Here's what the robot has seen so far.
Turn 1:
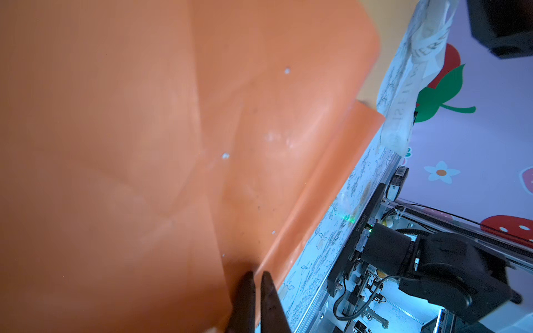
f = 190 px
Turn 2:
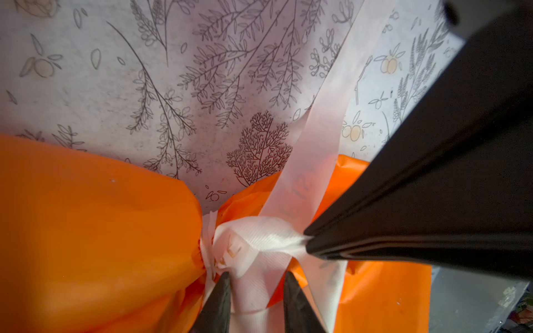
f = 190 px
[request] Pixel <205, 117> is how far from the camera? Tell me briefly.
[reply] Somewhere near 123 mm.
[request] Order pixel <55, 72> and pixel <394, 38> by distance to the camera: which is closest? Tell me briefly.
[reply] Pixel <55, 72>, it seems.
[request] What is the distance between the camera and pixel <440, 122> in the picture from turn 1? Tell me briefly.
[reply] The camera is 402 mm from pixel <440, 122> in the picture from turn 1.
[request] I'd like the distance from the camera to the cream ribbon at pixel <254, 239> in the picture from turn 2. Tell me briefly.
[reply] Depth: 83 mm.
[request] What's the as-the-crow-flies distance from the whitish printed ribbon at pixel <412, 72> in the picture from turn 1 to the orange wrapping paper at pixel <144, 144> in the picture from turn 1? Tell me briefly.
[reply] Somewhere around 254 mm.
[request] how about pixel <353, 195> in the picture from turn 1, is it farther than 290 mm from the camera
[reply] No.
